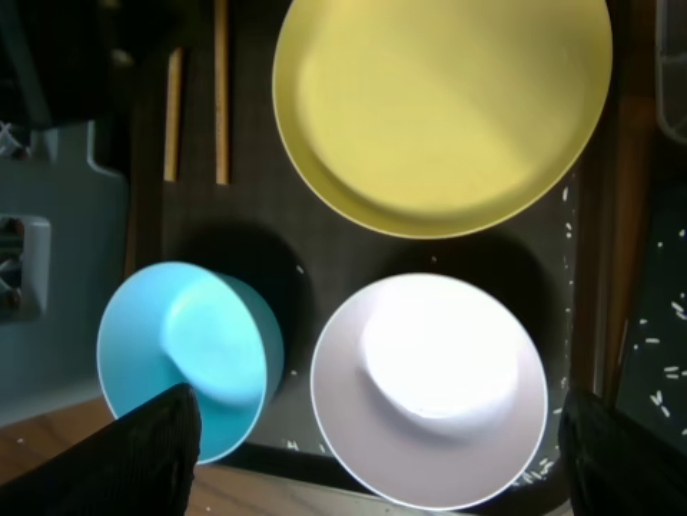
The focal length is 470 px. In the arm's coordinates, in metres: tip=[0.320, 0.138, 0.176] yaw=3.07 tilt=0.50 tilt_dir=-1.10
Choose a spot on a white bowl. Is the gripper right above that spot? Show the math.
White bowl: pixel (430, 381)
Spot straight below the gripper: (460, 317)
Offset right in the image ≈ -0.017 m
Offset up in the image ≈ -0.038 m
Image right, in the arm's axes = (cos(yaw), sin(yaw)) = (cos(3.07), sin(3.07)) = (-0.997, 0.072)
Image up, in the arm's axes = (-sin(yaw), cos(yaw)) = (-0.072, -0.997)
Move = offset right * image right + offset up * image up = -0.017 * (-0.997, 0.072) + (-0.038) * (-0.072, -0.997) = (0.020, 0.037) m
Target = tip + move = (0.320, 0.138) + (0.020, 0.037) = (0.340, 0.175) m
Length of the move = sqrt(0.020^2 + 0.037^2) = 0.042 m
Lined up (within 0.02 m)? 0.042 >= 0.02, so no
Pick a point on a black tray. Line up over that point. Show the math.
Black tray: pixel (252, 228)
Spot straight below the gripper: (460, 317)
Offset right in the image ≈ -0.135 m
Offset up in the image ≈ 0.052 m
Image right, in the arm's axes = (cos(yaw), sin(yaw)) = (cos(3.07), sin(3.07)) = (-0.997, 0.072)
Image up, in the arm's axes = (-sin(yaw), cos(yaw)) = (-0.072, -0.997)
Move = offset right * image right + offset up * image up = -0.135 * (-0.997, 0.072) + 0.052 * (-0.072, -0.997) = (0.131, -0.062) m
Target = tip + move = (0.320, 0.138) + (0.131, -0.062) = (0.451, 0.076) m
Length of the move = sqrt(0.131^2 + (-0.062)^2) = 0.145 m
Already lined up (within 0.02 m)? 0.145 >= 0.02, so no
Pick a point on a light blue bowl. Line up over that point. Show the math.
Light blue bowl: pixel (179, 303)
Spot straight below the gripper: (460, 317)
Offset right in the image ≈ -0.188 m
Offset up in the image ≈ 0.002 m
Image right, in the arm's axes = (cos(yaw), sin(yaw)) = (cos(3.07), sin(3.07)) = (-0.997, 0.072)
Image up, in the arm's axes = (-sin(yaw), cos(yaw)) = (-0.072, -0.997)
Move = offset right * image right + offset up * image up = -0.188 * (-0.997, 0.072) + 0.002 * (-0.072, -0.997) = (0.187, -0.016) m
Target = tip + move = (0.320, 0.138) + (0.187, -0.016) = (0.507, 0.122) m
Length of the move = sqrt(0.187^2 + (-0.016)^2) = 0.188 m
Already lined up (within 0.02 m)? 0.188 >= 0.02, so no
